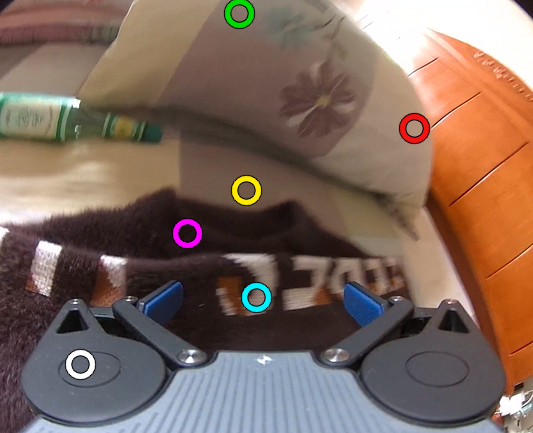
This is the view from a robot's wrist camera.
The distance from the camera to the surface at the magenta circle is 0.188 m.
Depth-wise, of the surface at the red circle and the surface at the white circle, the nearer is the surface at the white circle.
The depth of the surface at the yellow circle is 0.285 m.
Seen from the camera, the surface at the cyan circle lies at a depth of 0.176 m.
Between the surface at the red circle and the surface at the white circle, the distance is 0.491 m.
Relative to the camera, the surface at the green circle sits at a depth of 0.204 m.
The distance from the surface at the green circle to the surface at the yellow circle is 0.215 m.
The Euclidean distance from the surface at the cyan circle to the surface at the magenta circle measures 0.072 m.
